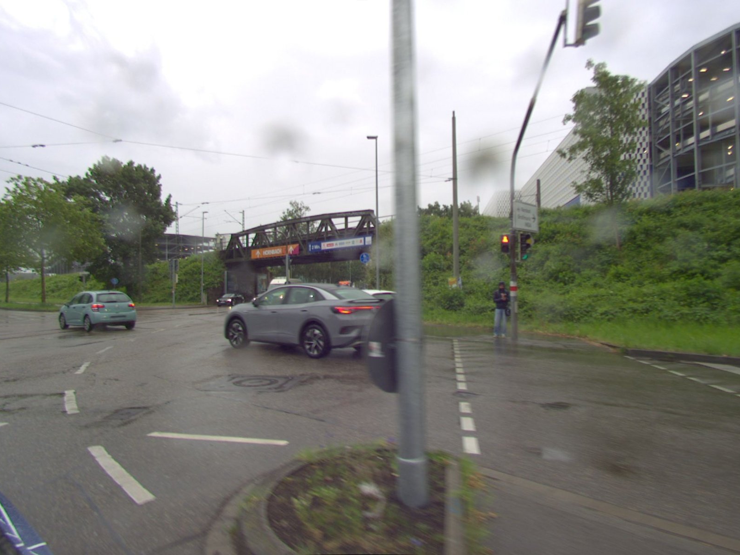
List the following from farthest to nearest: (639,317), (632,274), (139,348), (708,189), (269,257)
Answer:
(269,257)
(708,189)
(632,274)
(639,317)
(139,348)

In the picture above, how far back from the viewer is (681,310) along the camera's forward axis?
1488cm

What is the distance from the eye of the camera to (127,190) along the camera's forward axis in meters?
54.1

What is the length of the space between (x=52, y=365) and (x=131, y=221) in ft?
175

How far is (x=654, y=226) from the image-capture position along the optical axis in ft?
74.5

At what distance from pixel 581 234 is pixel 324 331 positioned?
20078 millimetres

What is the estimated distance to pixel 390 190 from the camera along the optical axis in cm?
286

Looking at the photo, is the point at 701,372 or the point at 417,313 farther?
the point at 701,372

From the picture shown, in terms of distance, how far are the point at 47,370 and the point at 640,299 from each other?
57.9 feet

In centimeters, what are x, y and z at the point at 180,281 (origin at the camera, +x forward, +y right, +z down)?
(5402, -2231, 51)

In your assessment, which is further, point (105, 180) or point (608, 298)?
point (105, 180)

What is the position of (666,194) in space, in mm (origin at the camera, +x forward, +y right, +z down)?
(63527, 40585, -10973)

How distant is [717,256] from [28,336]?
1027 inches

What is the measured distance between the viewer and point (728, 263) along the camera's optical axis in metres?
17.8

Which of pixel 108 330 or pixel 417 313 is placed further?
pixel 108 330

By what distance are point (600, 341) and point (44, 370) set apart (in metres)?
13.6

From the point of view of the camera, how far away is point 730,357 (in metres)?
9.78

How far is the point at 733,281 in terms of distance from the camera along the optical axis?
1626cm

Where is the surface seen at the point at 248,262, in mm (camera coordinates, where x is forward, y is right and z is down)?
(59327, -15715, -1812)

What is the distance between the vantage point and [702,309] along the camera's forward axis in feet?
48.0

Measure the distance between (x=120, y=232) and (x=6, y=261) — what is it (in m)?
16.8

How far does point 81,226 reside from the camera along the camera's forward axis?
4624cm

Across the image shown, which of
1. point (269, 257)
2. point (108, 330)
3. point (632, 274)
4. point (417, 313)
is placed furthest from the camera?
point (269, 257)
